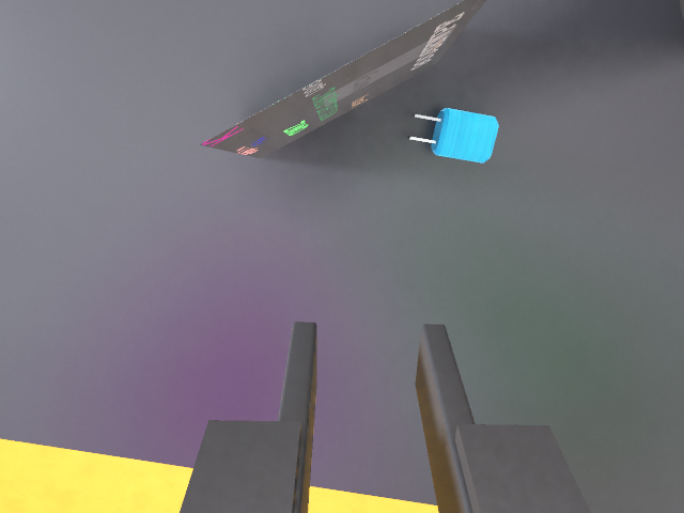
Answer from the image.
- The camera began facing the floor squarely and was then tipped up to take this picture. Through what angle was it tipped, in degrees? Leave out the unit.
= 19
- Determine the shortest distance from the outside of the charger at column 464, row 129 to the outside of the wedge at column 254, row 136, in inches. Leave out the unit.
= 0.7
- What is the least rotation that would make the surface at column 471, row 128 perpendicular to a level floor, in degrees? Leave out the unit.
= 88
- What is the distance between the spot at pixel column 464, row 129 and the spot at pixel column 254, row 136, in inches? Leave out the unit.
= 5.1
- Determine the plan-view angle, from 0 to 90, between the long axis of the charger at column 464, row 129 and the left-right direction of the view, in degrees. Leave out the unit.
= 10
